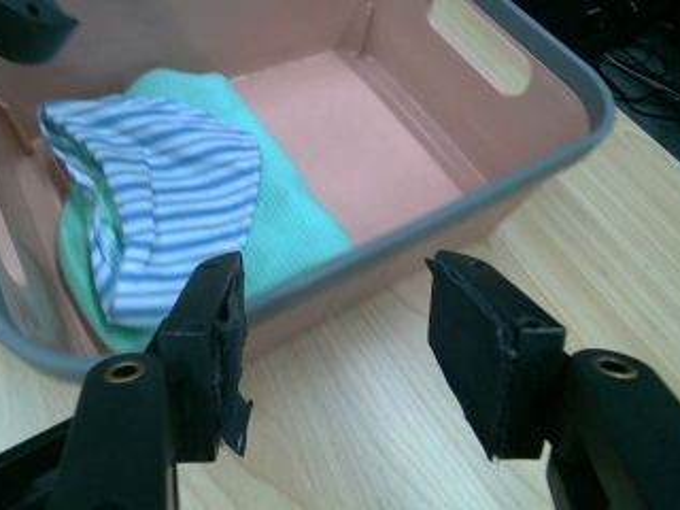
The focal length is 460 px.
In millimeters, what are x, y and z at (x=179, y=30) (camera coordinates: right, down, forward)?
(-92, -129, 257)

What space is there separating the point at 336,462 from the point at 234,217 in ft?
0.405

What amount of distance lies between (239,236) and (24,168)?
130 mm

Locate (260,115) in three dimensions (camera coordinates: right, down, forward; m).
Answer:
(-0.052, -0.090, 0.295)

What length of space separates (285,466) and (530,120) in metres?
0.219

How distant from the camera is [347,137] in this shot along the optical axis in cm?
29.9

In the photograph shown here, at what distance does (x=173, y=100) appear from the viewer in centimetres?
25.1

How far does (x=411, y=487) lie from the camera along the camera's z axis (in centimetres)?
20.6

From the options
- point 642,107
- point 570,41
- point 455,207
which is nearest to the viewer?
point 455,207

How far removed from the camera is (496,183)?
184 millimetres

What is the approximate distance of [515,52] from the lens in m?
0.271

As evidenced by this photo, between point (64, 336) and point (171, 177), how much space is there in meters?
0.092

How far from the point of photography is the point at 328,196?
27.2 centimetres

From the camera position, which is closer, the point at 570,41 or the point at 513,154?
the point at 513,154

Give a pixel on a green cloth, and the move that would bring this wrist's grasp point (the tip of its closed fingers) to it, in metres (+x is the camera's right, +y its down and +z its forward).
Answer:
(285, 213), offset (-0.026, -0.027, 0.119)

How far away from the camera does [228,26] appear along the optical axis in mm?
275

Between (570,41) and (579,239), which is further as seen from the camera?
(570,41)

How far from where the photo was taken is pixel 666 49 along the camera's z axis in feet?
5.593
